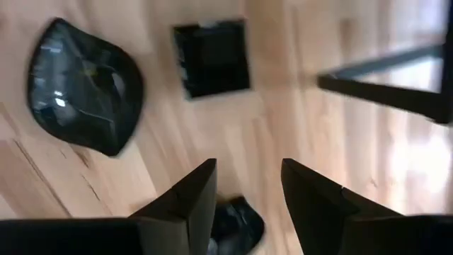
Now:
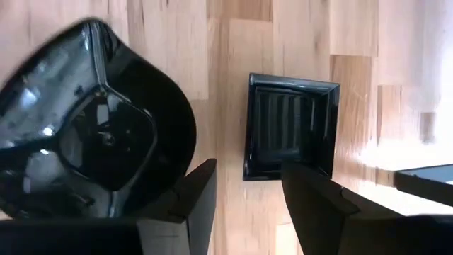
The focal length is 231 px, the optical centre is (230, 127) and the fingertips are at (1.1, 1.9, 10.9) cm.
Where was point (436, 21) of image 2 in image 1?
out of view
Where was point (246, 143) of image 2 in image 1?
[182, 76]
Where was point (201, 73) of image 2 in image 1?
[141, 35]
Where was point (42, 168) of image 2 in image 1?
[66, 113]
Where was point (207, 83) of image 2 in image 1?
[147, 40]
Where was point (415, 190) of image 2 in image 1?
[339, 88]
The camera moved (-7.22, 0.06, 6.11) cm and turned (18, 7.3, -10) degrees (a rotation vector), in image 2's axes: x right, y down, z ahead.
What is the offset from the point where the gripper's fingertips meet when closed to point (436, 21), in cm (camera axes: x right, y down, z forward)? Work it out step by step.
In image 1: out of view, so can't triangulate
Depth ≈ 18.5 cm
Right of the camera ≈ 16.7 cm
Down from the camera ≈ -8.6 cm
Offset = (right, down, depth) − fingertips = (16.7, -8.6, 18.5) − (1.1, 1.9, 10.9) = (15.6, -10.5, 7.6) cm
Between the fingers? no
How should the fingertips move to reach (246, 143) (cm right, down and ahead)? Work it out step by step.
In image 1: (182, 76)
Lens distortion: small
With the camera's turn undone = (182, 76) rotated by (-18, -7.3, 10) degrees = (155, 138)
Shift in x = 155 − 246 = -91 px
Pixels from centre = 155 − 230 = -75 px
Depth = (focal length × move right − pixels from centre × move ahead) ÷ shift = (231 × (-7.22) − (-75) × 6.11) ÷ (-91) = (-1667.82 − (-458.25)) ÷ (-91) = -1209.57 ÷ (-91) = 13.3 cm
Right of the camera = (x − centre x) × depth ÷ focal length = (246 − 230) × 13.3 ÷ 231 = 0.9 cm
Down from the camera = (y − centre y) × depth ÷ focal length = (143 − 127) × 13.3 ÷ 231 = 0.9 cm
Offset = (right, down, depth) − fingertips = (0.9, 0.9, 13.3) − (1.1, 1.9, 10.9) = (-0.2, -1.0, 2.4) cm
Between the fingers? no
